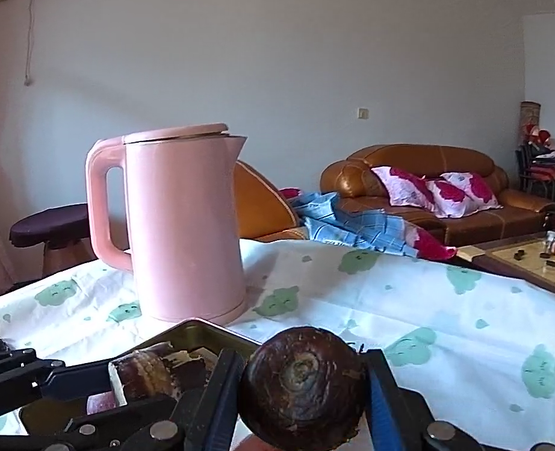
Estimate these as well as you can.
**whether point column 421, row 65 is farther from the viewer than point column 209, row 43
(yes/no)**
yes

**whether point column 449, row 368 is farther from the viewer than point column 60, row 80
(yes/no)**
no

**whether point column 426, row 106 is farther from the viewer than point column 387, row 208
(yes/no)**
yes

**How much is the distance from point column 426, row 106 to point column 215, row 228? Use m. Just the number.**
3.29

**From where this photo was taken, how far away is point column 215, row 228? Use m. Just the number.**
0.41

**Judging from the image, how far is point column 449, row 368 from point column 209, row 43? Use m. Just the number.**
2.57

**What is the direct line distance between point column 60, row 80 and point column 387, row 208? Use m. Just the number.**
2.30

